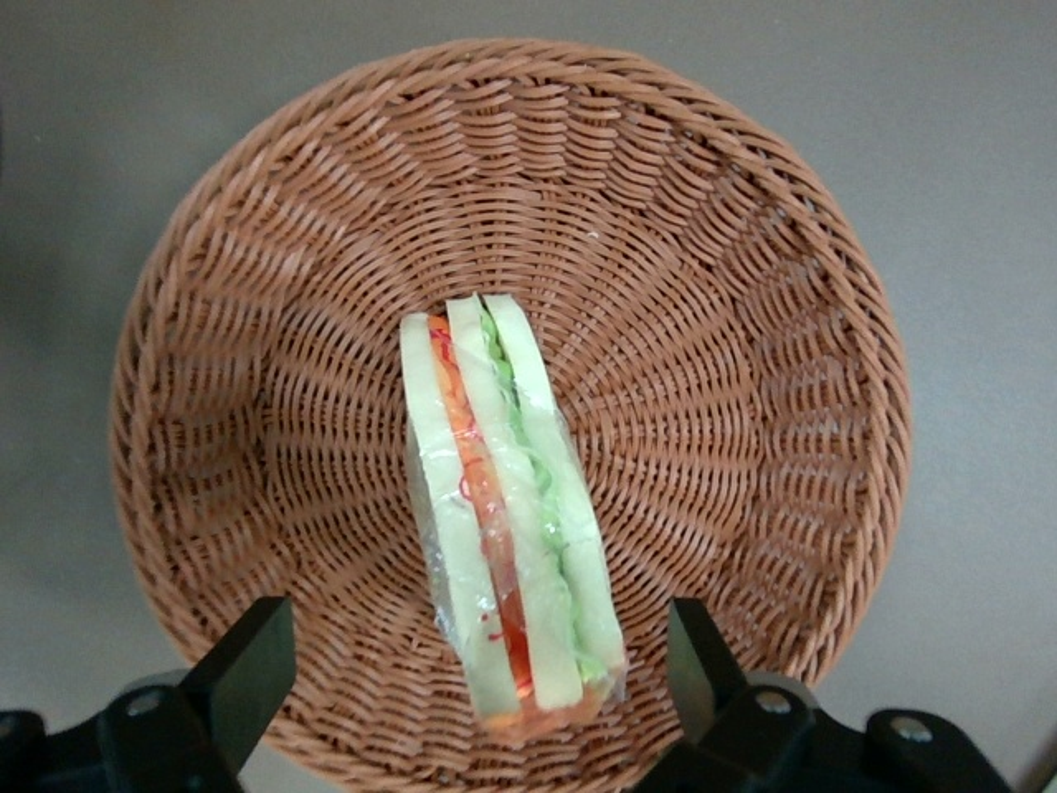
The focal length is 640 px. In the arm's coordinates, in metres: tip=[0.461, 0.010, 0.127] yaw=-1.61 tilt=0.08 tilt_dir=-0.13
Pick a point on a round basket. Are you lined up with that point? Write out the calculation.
Round basket: pixel (250, 331)
Where the gripper would land: (489, 583)
Gap right in the picture ≈ -0.102 m
Gap up in the picture ≈ 0.074 m
Picture right, in the arm's axes = (cos(yaw), sin(yaw)) = (cos(-1.61), sin(-1.61)) = (-0.039, -0.999)
Picture up, in the arm's axes = (-sin(yaw), cos(yaw)) = (0.999, -0.039)
Move = gap right · picture right + gap up · picture up = -0.102 · (-0.039, -0.999) + 0.074 · (0.999, -0.039) = (0.078, 0.099) m
Target = tip + move = (0.461, 0.010) + (0.078, 0.099) = (0.539, 0.109) m
Distance to move = √(0.078² + 0.099²) = 0.126 m
Lined up (within 0.02 m)? 0.126 ≥ 0.02, so no
